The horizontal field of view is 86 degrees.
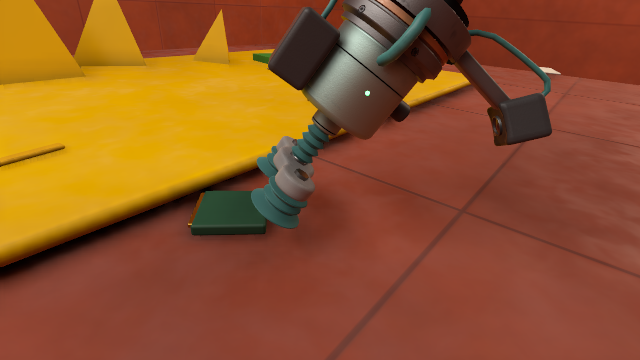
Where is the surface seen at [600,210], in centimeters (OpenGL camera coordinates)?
(21.8, -2.4, -26.5)

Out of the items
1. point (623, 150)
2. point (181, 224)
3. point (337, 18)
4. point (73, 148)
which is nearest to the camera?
point (181, 224)

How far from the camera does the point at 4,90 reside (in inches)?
16.98

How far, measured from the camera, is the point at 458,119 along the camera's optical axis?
47.6 centimetres

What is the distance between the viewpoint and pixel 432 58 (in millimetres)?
164

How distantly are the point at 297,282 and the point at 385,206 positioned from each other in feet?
0.335

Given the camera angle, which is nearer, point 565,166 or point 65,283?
point 65,283

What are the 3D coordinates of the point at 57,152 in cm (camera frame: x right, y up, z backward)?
(-20.8, 2.2, -27.1)

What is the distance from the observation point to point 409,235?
0.224 m

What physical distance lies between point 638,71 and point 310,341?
88.45 inches

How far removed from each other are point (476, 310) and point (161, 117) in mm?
339

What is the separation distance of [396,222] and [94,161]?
0.229 meters

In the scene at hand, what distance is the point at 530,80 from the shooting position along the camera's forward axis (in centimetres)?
80.2

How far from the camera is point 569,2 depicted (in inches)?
68.48

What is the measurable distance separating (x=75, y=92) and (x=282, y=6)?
1.829 meters

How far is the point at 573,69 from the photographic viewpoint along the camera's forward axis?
1.815 m

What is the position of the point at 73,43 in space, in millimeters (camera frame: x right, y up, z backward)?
(-941, 521, -1305)

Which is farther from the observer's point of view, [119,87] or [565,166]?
[119,87]

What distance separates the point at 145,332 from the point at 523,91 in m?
0.755

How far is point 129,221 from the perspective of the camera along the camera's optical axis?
0.731 feet

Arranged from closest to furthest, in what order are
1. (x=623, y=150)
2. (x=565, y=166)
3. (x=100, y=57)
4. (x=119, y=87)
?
(x=565, y=166) < (x=623, y=150) < (x=119, y=87) < (x=100, y=57)

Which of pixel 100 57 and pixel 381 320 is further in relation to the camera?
pixel 100 57

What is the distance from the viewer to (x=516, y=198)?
276 mm
